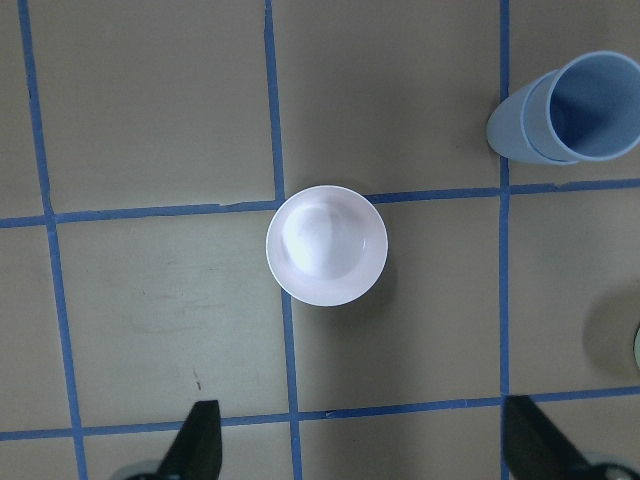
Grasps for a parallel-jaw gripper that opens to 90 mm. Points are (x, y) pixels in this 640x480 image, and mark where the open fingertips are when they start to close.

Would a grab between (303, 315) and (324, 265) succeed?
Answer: Yes

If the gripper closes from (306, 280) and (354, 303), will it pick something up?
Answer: No

